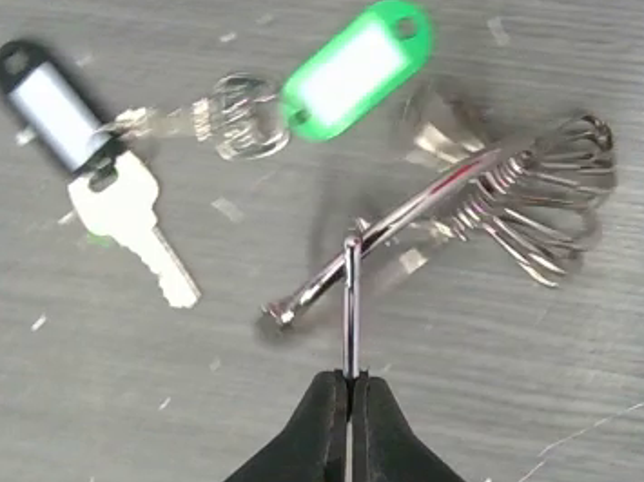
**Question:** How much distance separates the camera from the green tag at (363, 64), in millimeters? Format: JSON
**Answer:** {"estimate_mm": 203}

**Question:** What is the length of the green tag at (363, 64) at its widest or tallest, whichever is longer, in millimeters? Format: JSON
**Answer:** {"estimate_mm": 49}

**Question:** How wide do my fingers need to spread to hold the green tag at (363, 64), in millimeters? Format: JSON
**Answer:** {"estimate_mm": 22}

